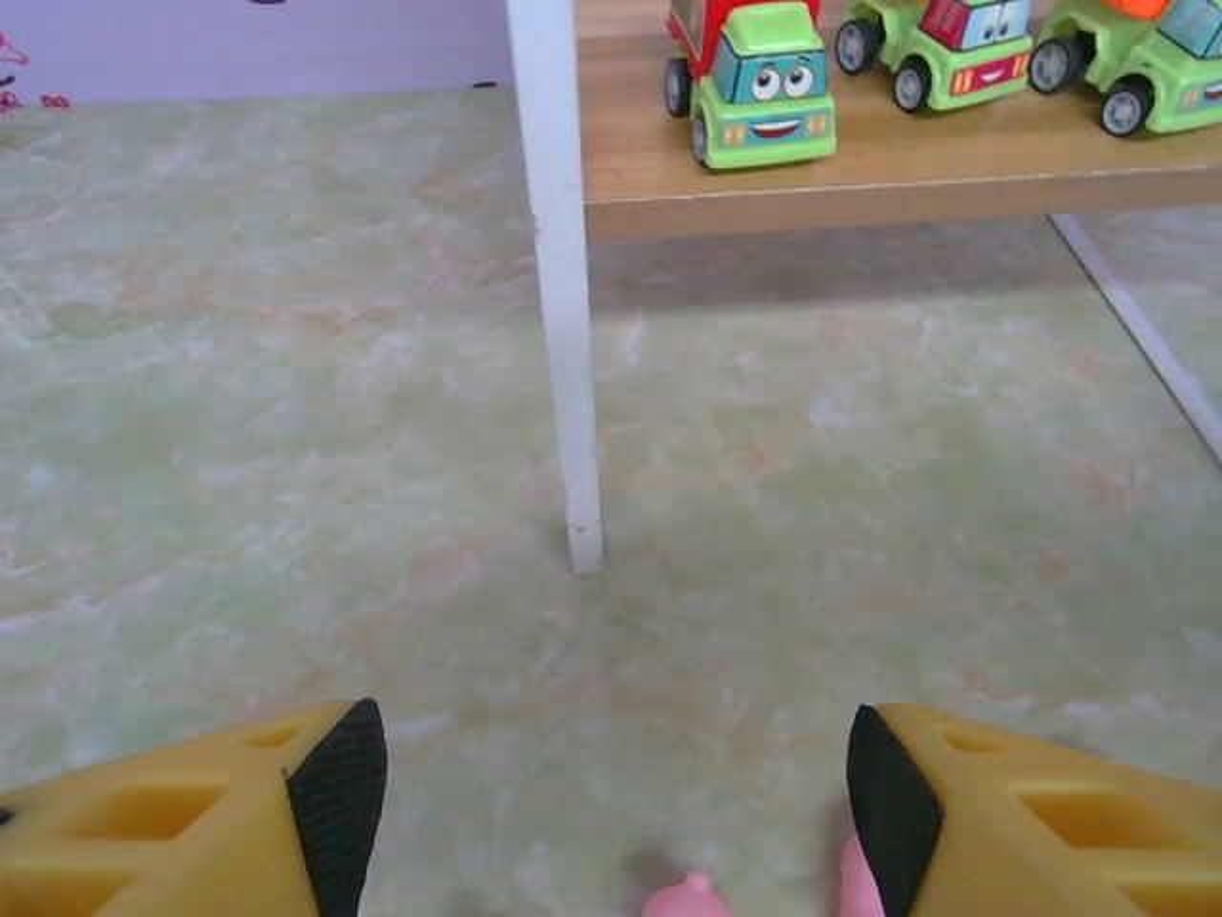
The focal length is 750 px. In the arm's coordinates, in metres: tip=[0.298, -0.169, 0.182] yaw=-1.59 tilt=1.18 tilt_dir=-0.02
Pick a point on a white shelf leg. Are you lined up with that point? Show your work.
White shelf leg: at (575, 425)
Where the gripper would land if lowered straight down: (606, 898)
Offset right in the image ≈ -0.012 m
Offset up in the image ≈ 0.109 m
Image right, in the arm's axes = (cos(yaw), sin(yaw)) = (cos(-1.59), sin(-1.59)) = (-0.019, -1.000)
Image up, in the arm's axes = (-sin(yaw), cos(yaw)) = (1.000, -0.019)
Move = offset right × image right + offset up × image up = -0.012 × (-0.019, -1.000) + 0.109 × (1.000, -0.019) = (0.109, 0.010) m
Goal = tip + move = (0.298, -0.169) + (0.109, 0.010) = (0.407, -0.159) m
Length of the move = √(0.109² + 0.010²) = 0.109 m
Lined up (within 0.02 m)? 0.109 ≥ 0.02, so no
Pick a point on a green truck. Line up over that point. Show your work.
Green truck: at (951, 52)
Where the gripper would land if lowered straight down: (606, 898)
Offset right in the image ≈ 0.075 m
Offset up in the image ≈ 0.148 m
Image right, in the arm's axes = (cos(yaw), sin(yaw)) = (cos(-1.59), sin(-1.59)) = (-0.019, -1.000)
Image up, in the arm's axes = (-sin(yaw), cos(yaw)) = (1.000, -0.019)
Move = offset right × image right + offset up × image up = 0.075 × (-0.019, -1.000) + 0.148 × (1.000, -0.019) = (0.147, -0.078) m
Goal = tip + move = (0.298, -0.169) + (0.147, -0.078) = (0.445, -0.247) m
Length of the move = √(0.147² + (-0.078)²) = 0.166 m
Lined up already (within 0.02 m)? 0.166 ≥ 0.02, so no
